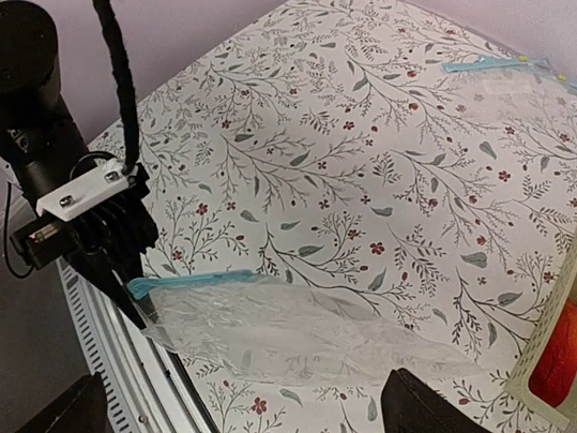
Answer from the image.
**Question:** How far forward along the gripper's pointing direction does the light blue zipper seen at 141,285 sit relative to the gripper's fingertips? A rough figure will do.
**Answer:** About 5 in.

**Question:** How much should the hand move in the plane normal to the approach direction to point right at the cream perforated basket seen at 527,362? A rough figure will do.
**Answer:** Move 11 in to the right and 6 in down.

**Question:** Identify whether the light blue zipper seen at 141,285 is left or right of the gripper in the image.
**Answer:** Confirmed: left.

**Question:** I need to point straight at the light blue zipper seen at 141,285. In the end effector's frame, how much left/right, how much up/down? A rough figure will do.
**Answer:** To center the light blue zipper seen at 141,285 on the tool axis, the gripper moves 3 in to the left and 2 in down.

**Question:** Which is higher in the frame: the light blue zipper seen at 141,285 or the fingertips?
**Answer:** In the frame, the light blue zipper seen at 141,285 appears higher than the fingertips.

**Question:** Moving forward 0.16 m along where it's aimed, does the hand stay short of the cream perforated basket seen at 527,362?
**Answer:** nope

